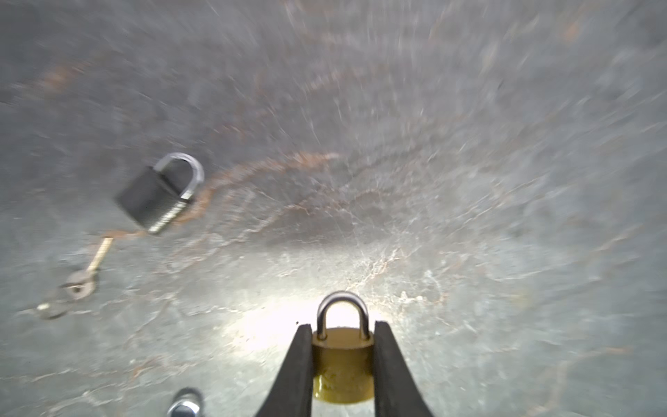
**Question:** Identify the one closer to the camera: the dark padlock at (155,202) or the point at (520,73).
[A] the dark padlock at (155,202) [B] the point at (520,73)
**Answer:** [A] the dark padlock at (155,202)

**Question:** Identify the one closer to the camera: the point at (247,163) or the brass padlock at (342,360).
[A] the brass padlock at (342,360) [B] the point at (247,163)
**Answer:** [A] the brass padlock at (342,360)

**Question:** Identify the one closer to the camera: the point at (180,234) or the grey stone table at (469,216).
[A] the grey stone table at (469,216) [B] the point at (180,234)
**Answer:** [B] the point at (180,234)

